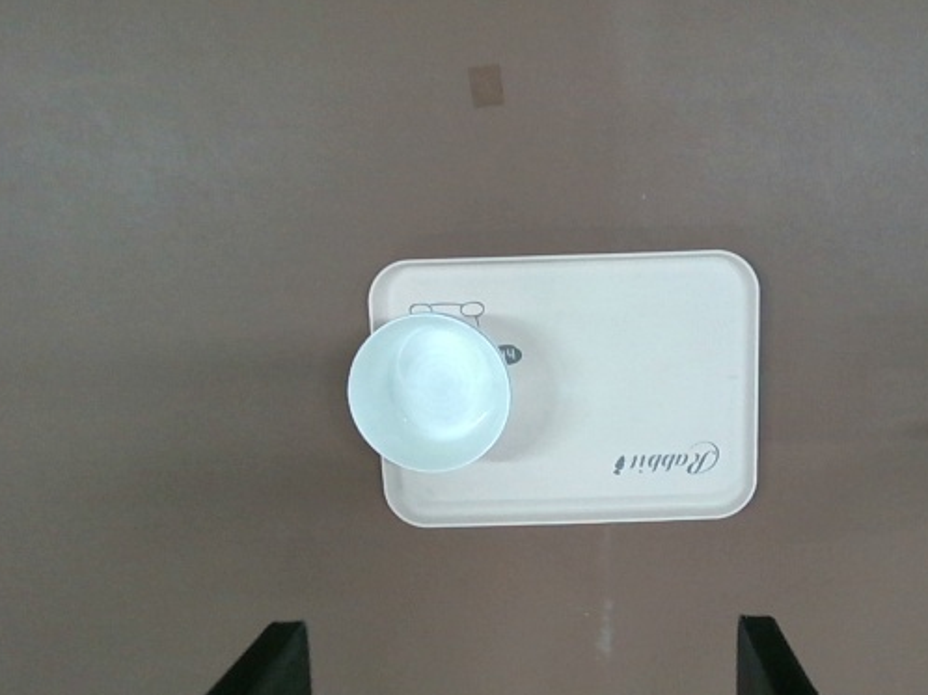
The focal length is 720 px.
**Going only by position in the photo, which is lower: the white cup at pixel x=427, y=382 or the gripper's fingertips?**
the gripper's fingertips

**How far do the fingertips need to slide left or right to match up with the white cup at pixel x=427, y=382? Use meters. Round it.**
0.10 m to the left

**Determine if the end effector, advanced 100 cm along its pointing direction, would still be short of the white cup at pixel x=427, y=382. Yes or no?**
no

